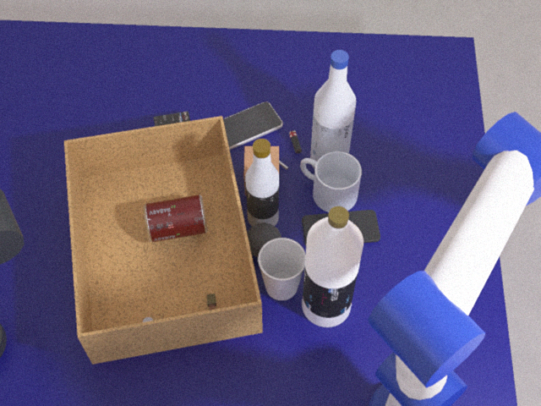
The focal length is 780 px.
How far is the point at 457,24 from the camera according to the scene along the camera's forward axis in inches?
110.15

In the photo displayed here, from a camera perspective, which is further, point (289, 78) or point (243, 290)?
point (289, 78)

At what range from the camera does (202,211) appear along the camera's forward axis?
1423 mm

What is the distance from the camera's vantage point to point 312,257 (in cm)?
119.9

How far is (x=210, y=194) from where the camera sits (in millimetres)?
1526

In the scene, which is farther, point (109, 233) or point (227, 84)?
point (227, 84)

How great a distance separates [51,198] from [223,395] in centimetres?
53.0

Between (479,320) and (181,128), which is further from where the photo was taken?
(181,128)

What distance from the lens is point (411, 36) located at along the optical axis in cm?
175.7

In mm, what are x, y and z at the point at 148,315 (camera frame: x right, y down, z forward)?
(-219, 201, 1389)

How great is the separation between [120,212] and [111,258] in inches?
3.96

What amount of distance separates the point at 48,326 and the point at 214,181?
418 mm

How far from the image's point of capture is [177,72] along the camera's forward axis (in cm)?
170.1

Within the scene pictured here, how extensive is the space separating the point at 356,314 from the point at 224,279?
0.248 m

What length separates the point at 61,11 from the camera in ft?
9.307

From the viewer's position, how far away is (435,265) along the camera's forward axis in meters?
0.924

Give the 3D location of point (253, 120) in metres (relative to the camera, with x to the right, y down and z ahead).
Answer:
(-0.036, -0.172, 1.619)

